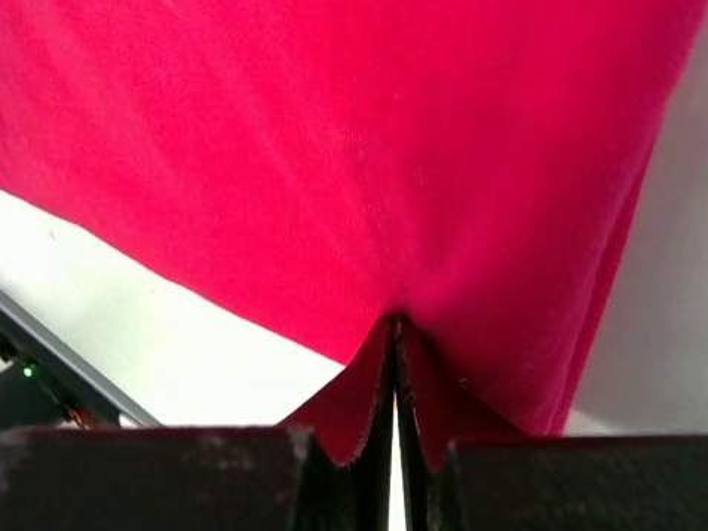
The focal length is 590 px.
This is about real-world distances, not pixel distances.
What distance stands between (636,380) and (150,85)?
0.141 meters

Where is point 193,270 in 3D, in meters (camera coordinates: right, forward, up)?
(-0.056, 0.211, -0.002)

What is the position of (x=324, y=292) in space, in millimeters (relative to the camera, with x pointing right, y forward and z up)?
(-8, 163, -7)

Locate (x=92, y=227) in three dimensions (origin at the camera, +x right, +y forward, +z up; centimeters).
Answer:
(-10.8, 25.0, 1.6)

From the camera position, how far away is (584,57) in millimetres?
80

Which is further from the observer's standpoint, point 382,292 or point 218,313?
point 218,313

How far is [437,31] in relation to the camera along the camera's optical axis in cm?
9.3

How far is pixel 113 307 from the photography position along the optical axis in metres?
0.311

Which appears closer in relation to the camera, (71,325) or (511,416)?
(511,416)

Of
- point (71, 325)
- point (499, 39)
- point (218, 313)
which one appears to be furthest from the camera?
point (71, 325)

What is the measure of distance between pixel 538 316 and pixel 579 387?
0.024m

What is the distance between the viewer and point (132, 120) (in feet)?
0.582

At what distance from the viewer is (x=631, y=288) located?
0.329ft

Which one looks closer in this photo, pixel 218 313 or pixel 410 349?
pixel 410 349

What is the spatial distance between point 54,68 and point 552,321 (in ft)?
0.569

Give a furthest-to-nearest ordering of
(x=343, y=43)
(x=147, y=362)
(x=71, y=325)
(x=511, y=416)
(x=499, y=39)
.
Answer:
(x=71, y=325), (x=147, y=362), (x=511, y=416), (x=343, y=43), (x=499, y=39)

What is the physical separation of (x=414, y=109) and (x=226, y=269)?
0.107 meters

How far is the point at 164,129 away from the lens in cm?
16.9

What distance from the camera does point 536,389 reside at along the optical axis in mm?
123

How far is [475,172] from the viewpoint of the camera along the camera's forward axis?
10.4cm

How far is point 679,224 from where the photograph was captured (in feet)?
0.287

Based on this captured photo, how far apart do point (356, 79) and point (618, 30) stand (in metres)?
0.050

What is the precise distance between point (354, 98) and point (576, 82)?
0.149ft
